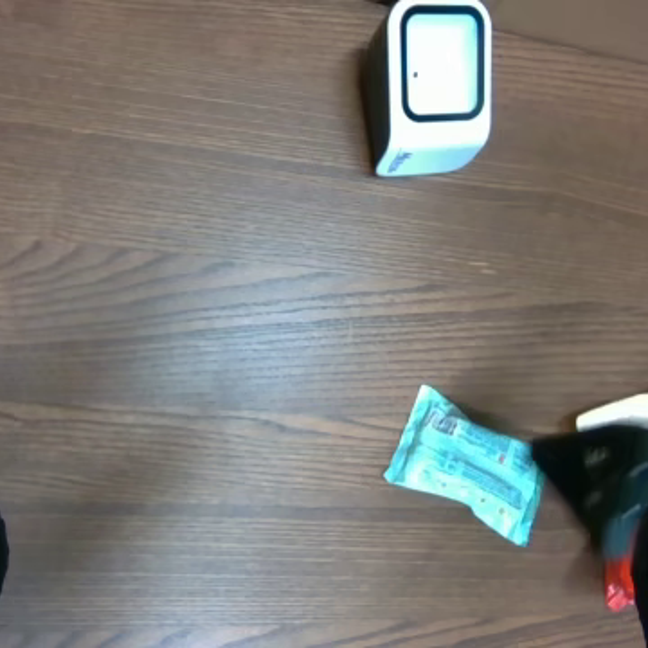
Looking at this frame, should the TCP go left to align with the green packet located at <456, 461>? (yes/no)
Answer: No
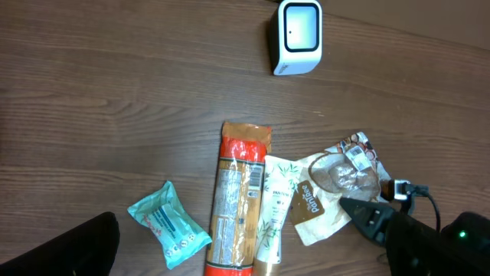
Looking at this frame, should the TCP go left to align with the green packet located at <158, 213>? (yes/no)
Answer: Yes
